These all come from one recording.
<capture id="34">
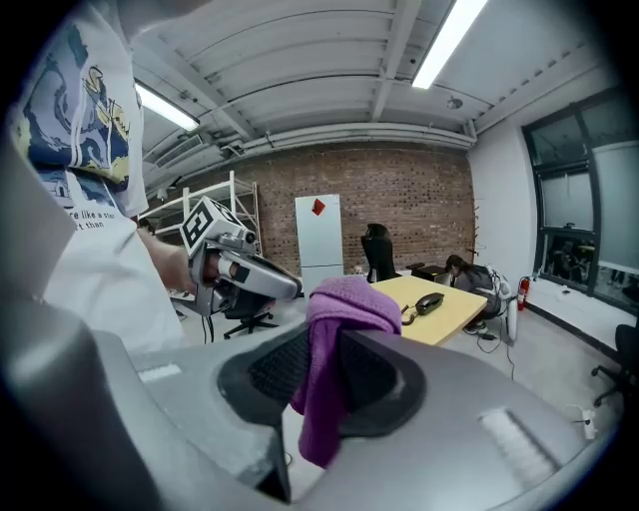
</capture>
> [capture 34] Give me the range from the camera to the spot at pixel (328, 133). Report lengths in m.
1.8 metres
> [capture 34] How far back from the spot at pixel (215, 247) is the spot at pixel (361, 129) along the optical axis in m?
1.6 metres
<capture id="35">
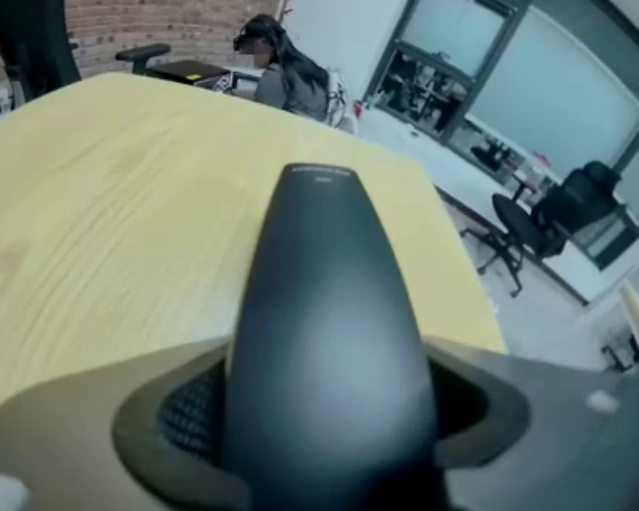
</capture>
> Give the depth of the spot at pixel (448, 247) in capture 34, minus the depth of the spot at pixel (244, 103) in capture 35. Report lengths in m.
1.8 metres
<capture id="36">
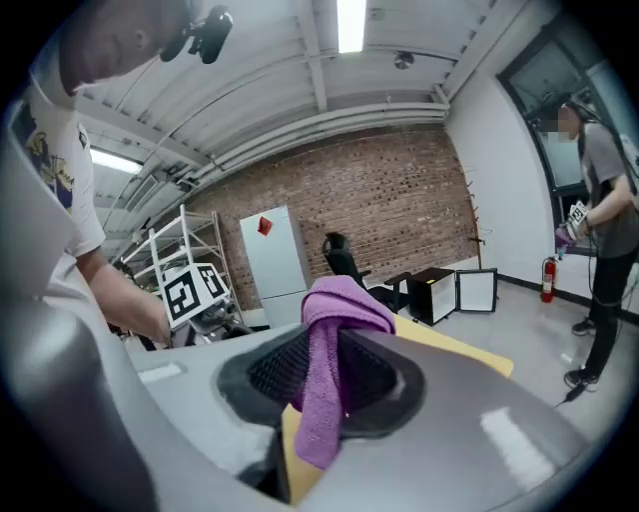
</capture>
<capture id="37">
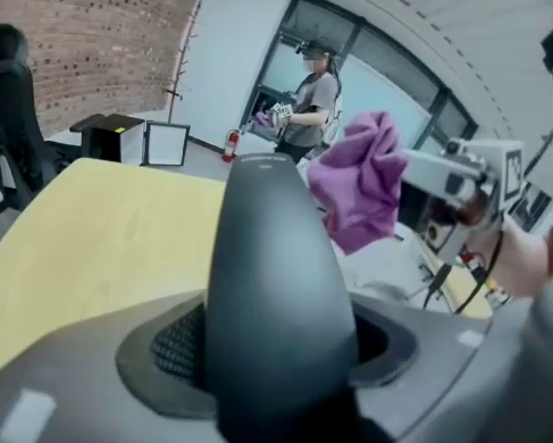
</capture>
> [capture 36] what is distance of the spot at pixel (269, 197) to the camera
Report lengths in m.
1.9 metres
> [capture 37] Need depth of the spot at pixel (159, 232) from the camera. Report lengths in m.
0.3 metres
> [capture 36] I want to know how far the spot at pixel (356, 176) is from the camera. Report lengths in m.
1.8 metres
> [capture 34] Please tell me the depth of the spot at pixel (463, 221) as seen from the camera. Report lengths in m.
2.0 metres
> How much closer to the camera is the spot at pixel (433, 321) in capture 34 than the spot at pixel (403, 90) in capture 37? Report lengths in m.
1.2 metres
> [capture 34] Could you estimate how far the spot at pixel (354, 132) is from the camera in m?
1.7 metres
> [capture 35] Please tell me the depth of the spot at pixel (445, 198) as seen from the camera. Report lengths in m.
2.0 metres
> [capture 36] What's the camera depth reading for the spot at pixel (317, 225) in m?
1.9 metres
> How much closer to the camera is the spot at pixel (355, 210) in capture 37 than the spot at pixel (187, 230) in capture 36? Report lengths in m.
1.3 metres
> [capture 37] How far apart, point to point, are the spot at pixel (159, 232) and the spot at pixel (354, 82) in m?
2.6 metres
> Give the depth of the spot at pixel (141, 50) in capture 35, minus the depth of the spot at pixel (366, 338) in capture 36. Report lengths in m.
0.4 metres
